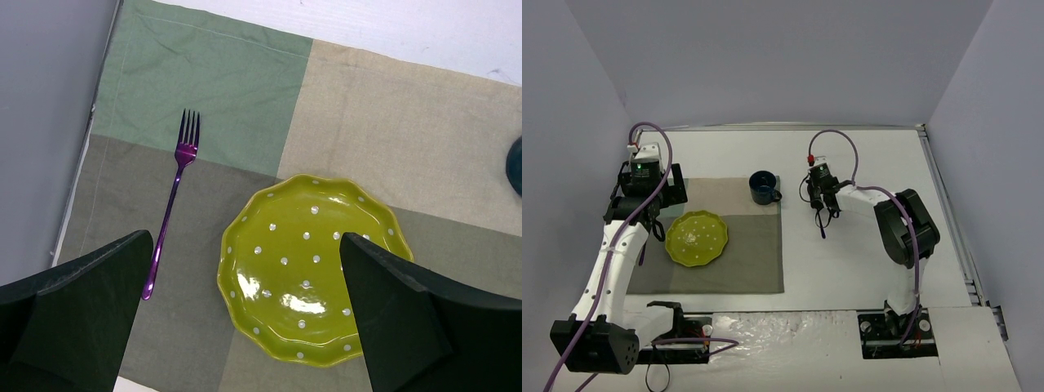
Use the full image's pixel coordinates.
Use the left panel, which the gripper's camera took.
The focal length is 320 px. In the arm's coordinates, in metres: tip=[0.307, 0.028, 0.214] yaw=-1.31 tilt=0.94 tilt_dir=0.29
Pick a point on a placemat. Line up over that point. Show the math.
Placemat: at (229, 90)
Where the gripper would land: (260, 227)
Gap right in the image ≈ -0.035 m
Gap up in the image ≈ 0.148 m
Image right, in the arm's axes = (cos(yaw), sin(yaw)) = (cos(-1.31), sin(-1.31)) = (0.258, -0.966)
Image up, in the arm's axes = (-sin(yaw), cos(yaw)) = (0.966, 0.258)
Move = gap right · image right + gap up · image up = -0.035 · (0.258, -0.966) + 0.148 · (0.966, 0.258) = (0.134, 0.072) m
New position = tip + move = (0.307, 0.028) + (0.134, 0.072) = (0.441, 0.100) m
Length of the move = √(0.134² + 0.072²) = 0.152 m
Lined up before moving (within 0.02 m)? 0.152 ≥ 0.02, so no
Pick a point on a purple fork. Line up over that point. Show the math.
Purple fork: at (186, 153)
Where the gripper would land: (260, 227)
Gap right in the image ≈ -0.082 m
Gap up in the image ≈ 0.080 m
Image right, in the arm's axes = (cos(yaw), sin(yaw)) = (cos(-1.31), sin(-1.31)) = (0.258, -0.966)
Image up, in the arm's axes = (-sin(yaw), cos(yaw)) = (0.966, 0.258)
Move = gap right · image right + gap up · image up = -0.082 · (0.258, -0.966) + 0.080 · (0.966, 0.258) = (0.056, 0.100) m
New position = tip + move = (0.307, 0.028) + (0.056, 0.100) = (0.363, 0.128) m
Length of the move = √(0.056² + 0.100²) = 0.115 m
Lined up before moving (within 0.02 m)? 0.115 ≥ 0.02, so no
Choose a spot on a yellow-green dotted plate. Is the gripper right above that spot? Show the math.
Yellow-green dotted plate: at (310, 278)
Where the gripper would land: (260, 227)
Gap right in the image ≈ 0.052 m
Gap up in the image ≈ -0.053 m
Image right, in the arm's axes = (cos(yaw), sin(yaw)) = (cos(-1.31), sin(-1.31)) = (0.258, -0.966)
Image up, in the arm's axes = (-sin(yaw), cos(yaw)) = (0.966, 0.258)
Move = gap right · image right + gap up · image up = 0.052 · (0.258, -0.966) + (-0.053) · (0.966, 0.258) = (-0.038, -0.064) m
New position = tip + move = (0.307, 0.028) + (-0.038, -0.064) = (0.269, -0.036) m
Length of the move = √((-0.038)² + (-0.064)²) = 0.074 m
Lined up (within 0.02 m)? 0.074 ≥ 0.02, so no
